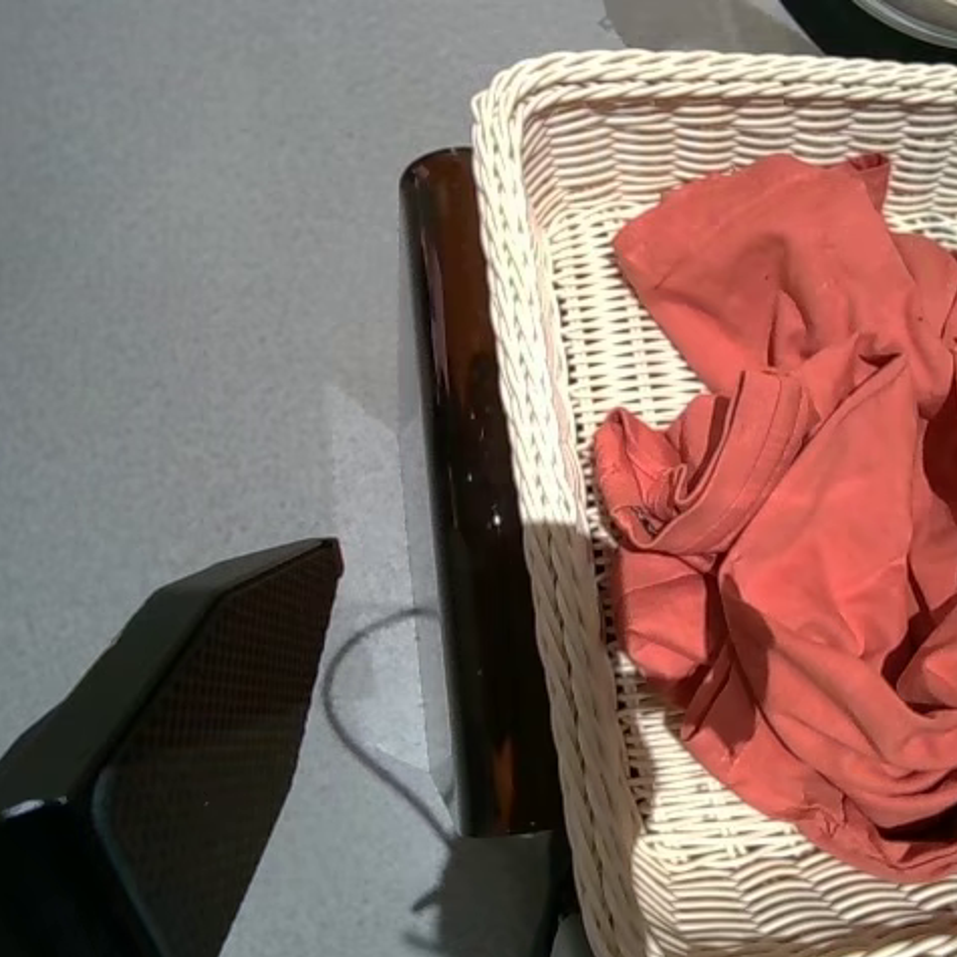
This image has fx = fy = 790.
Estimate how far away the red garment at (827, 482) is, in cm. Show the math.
True span ≈ 24.7 cm
Opposite edges: (827, 168), (827, 849)
Span in pixels = 849 − 168 = 681 px
Depth = focal length × true span / span in pixels = 790 × 24.7 / 681 = 28.7 cm
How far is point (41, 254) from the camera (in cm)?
70.2
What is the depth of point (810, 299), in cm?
29.3
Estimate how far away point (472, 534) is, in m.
0.307
